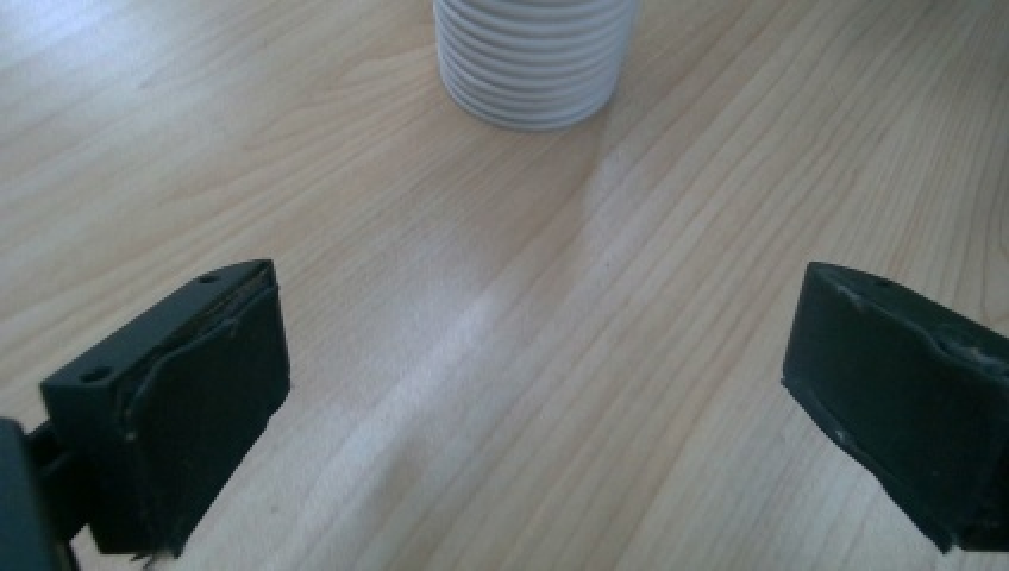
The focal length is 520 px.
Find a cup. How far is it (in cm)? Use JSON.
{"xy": [531, 53], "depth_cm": 16.5}
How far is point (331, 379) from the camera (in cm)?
15.1
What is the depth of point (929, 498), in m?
0.065
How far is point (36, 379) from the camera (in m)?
0.149
